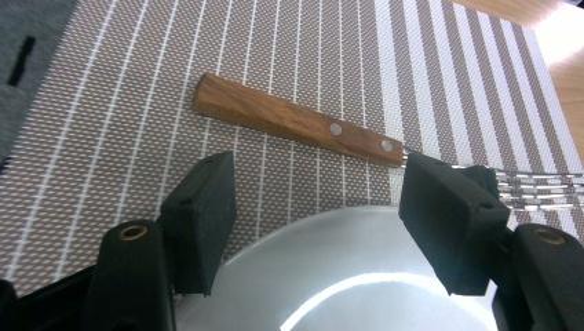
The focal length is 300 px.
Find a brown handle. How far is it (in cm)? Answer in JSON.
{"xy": [227, 101], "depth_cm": 12.4}
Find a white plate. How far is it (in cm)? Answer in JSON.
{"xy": [335, 275], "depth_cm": 11.5}
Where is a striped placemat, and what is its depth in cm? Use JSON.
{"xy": [420, 69], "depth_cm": 18.4}
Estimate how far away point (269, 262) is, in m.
0.10
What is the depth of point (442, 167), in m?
0.09
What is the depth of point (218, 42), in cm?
14.9
